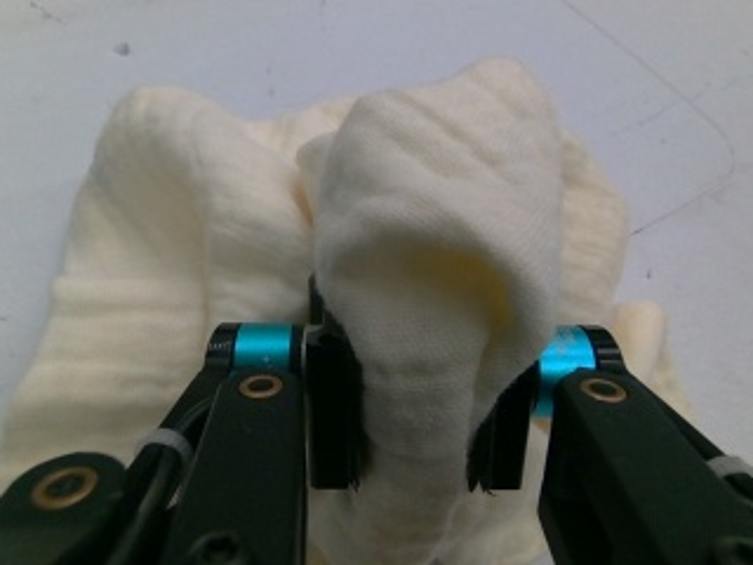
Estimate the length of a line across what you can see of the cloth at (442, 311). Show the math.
True size ≈ 15.5 cm
Opposite edges: (52, 311), (660, 311)
Size in pixels = 660 − 52 = 608 px
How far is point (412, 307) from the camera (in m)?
0.07
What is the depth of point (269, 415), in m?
0.06
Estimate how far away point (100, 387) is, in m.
0.10
